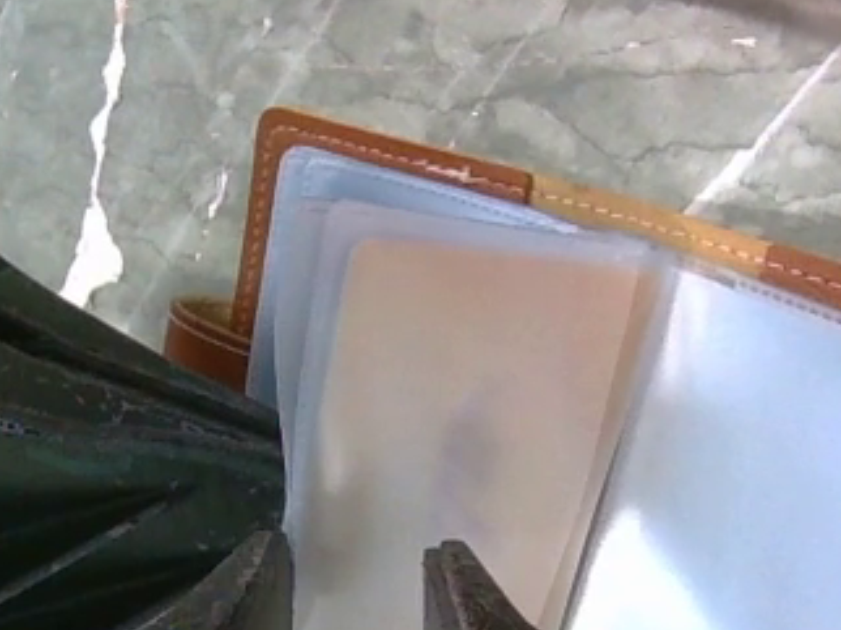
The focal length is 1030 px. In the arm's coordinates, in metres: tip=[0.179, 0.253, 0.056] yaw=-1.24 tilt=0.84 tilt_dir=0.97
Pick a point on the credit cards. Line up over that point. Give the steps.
Credit cards: at (460, 427)
Going straight down, the gripper lands at: (398, 537)
Error right in the image ≈ 0.004 m
Error up in the image ≈ 0.015 m
Image right, in the arm's axes = (cos(yaw), sin(yaw)) = (cos(-1.24), sin(-1.24)) = (0.325, -0.946)
Image up, in the arm's axes = (-sin(yaw), cos(yaw)) = (0.946, 0.325)
Move = error right · image right + error up · image up = 0.004 · (0.325, -0.946) + 0.015 · (0.946, 0.325) = (0.015, 0.001) m
Target = tip + move = (0.179, 0.253) + (0.015, 0.001) = (0.194, 0.254) m
Length of the move = √(0.015² + 0.001²) = 0.015 m
Already lined up (within 0.02 m)? 0.015 < 0.02, so yes
